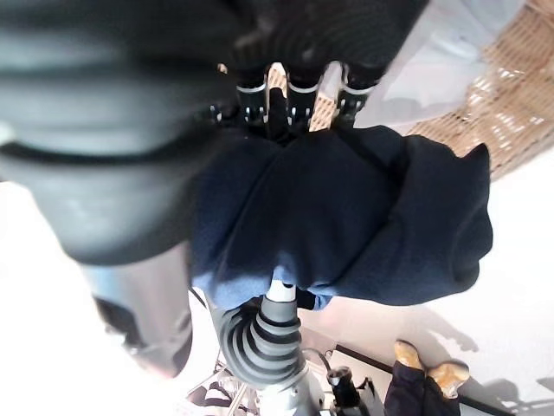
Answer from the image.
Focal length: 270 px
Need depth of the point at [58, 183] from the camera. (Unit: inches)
Somewhere near 2 inches.

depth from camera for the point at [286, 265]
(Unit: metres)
Close to 0.11 metres.

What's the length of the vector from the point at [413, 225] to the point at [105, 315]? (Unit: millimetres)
I'd say 106 millimetres.

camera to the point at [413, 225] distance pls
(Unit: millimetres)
Close to 102 millimetres.

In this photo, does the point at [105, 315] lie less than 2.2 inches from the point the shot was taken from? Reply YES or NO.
NO

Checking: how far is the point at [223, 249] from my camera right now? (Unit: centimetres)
Maybe 11 centimetres.

